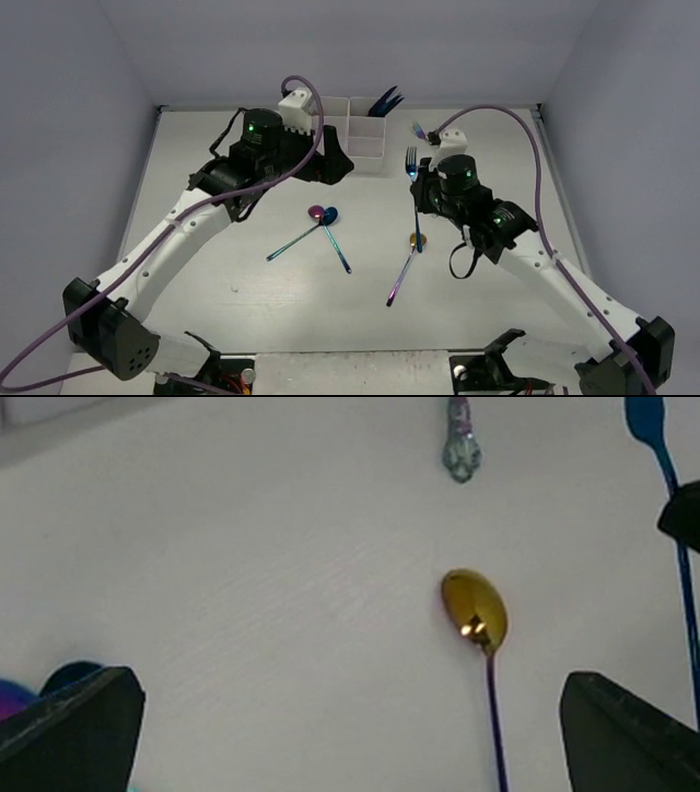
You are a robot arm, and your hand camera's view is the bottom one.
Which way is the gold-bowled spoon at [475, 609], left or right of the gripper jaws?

right

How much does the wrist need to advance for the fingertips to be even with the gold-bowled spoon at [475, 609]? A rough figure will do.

21 cm

